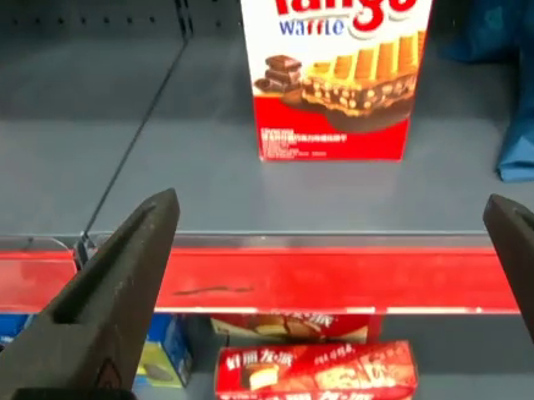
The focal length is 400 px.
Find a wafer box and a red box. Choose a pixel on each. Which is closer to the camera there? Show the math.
Wafer box: pixel (336, 45), depth ≈ 23.5 cm
Red box: pixel (298, 385), depth ≈ 47.6 cm
Compare the depths: 23.5 < 47.6
Closer: wafer box
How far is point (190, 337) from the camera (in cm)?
62.8
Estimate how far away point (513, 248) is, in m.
0.108
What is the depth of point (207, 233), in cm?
23.5
